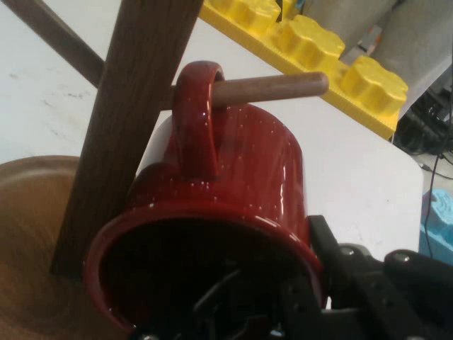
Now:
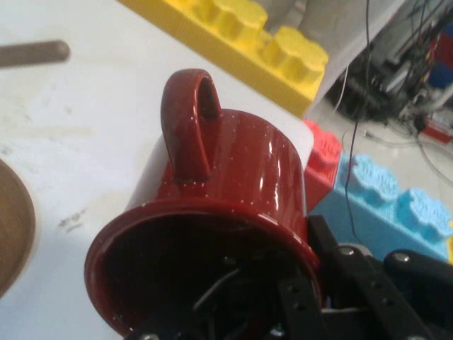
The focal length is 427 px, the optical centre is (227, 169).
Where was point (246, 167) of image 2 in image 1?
moved
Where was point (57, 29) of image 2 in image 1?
hidden
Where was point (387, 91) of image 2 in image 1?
[445, 120]
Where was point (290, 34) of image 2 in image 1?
[369, 63]
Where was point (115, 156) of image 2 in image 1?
hidden
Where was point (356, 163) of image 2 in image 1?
[434, 199]
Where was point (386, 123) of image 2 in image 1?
[441, 157]
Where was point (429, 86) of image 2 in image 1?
out of view
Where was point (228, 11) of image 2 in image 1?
[309, 40]
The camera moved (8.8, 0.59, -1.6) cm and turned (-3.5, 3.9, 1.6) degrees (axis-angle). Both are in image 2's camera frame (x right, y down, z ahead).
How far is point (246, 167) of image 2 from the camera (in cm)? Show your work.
Match in image 1: it moved, so can't triangulate
Depth ≈ 15.5 cm
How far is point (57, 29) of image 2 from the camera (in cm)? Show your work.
Match in image 1: hidden, so can't triangulate
Depth ≈ 45.6 cm
